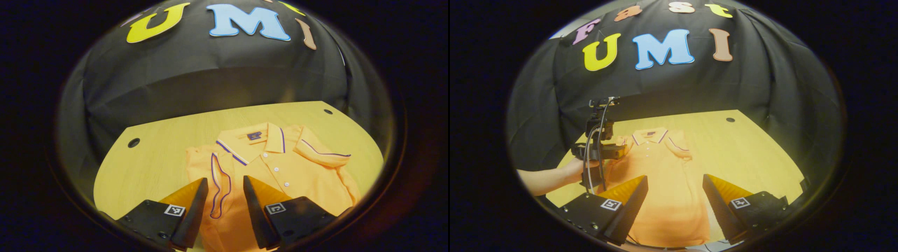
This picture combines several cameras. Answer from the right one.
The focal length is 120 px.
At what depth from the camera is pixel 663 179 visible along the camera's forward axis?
1.040 ft

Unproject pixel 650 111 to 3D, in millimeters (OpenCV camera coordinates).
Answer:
(-154, -129, 712)

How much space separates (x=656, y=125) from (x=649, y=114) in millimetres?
136

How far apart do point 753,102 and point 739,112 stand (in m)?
0.164

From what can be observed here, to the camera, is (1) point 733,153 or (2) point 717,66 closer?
(1) point 733,153

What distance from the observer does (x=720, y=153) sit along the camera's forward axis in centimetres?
39.3

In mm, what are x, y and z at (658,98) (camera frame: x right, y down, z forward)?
(-99, -214, 668)

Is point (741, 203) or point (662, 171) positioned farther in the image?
point (662, 171)

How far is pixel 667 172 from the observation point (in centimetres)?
34.4

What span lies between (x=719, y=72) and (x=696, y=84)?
185 millimetres

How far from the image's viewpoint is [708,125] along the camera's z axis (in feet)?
1.898

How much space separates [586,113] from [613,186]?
708 millimetres

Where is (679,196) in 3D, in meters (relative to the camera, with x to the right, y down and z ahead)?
(0.012, 0.214, 0.263)

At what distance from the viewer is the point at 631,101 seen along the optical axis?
2.183 feet

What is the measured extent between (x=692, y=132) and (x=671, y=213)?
0.411 metres

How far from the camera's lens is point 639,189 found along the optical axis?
10.5 centimetres

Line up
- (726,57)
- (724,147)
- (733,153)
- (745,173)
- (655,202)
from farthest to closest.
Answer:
(726,57) > (724,147) > (733,153) > (745,173) > (655,202)

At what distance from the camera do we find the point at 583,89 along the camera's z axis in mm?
576

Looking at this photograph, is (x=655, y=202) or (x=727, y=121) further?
(x=727, y=121)

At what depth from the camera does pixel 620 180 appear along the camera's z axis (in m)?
0.311

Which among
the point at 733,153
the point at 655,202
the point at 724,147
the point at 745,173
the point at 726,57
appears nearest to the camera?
the point at 655,202

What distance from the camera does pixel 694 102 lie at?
2.287 feet

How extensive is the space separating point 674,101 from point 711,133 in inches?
13.10
